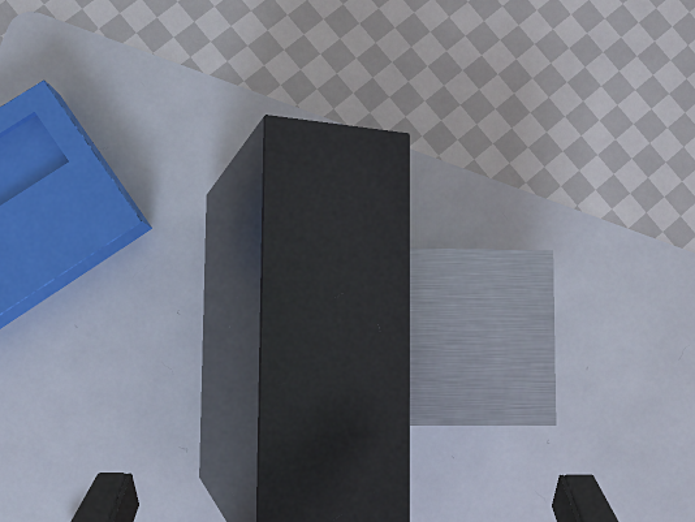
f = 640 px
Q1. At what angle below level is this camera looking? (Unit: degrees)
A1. 83 deg

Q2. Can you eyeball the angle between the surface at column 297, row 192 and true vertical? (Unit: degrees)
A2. 73 deg

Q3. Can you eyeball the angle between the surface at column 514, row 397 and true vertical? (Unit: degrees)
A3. 90 deg

